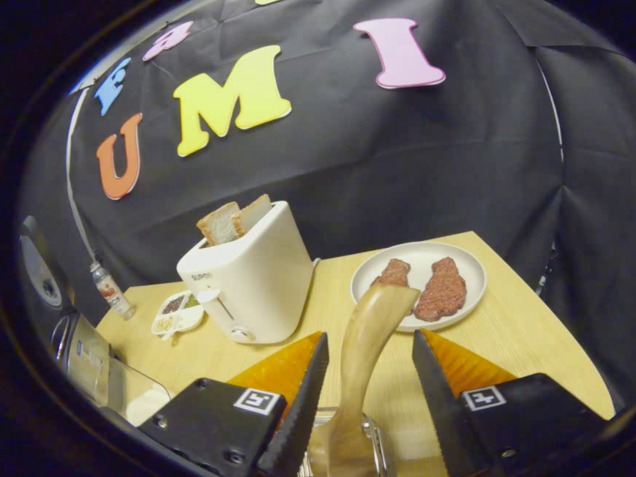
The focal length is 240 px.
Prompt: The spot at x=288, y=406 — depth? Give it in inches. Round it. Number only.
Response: 3

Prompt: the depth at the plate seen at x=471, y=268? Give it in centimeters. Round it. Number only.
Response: 30

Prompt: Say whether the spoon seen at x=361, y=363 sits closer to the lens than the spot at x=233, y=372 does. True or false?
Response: true

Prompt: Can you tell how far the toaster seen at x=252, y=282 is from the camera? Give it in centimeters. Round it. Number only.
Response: 27

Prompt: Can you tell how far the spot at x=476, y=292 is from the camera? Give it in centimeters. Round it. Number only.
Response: 26

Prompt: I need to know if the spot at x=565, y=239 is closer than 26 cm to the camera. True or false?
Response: false

